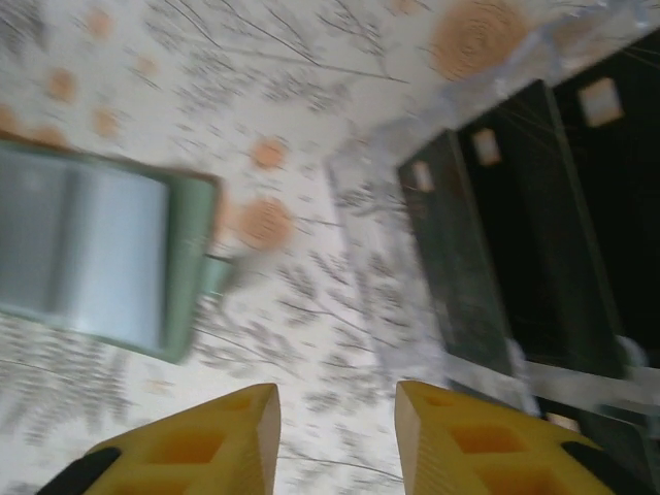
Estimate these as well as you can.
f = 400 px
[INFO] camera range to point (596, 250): 11 cm
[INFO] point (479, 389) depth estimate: 17 cm
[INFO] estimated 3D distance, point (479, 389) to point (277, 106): 17 cm
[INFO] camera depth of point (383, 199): 21 cm
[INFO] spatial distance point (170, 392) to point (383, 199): 16 cm
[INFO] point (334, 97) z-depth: 21 cm
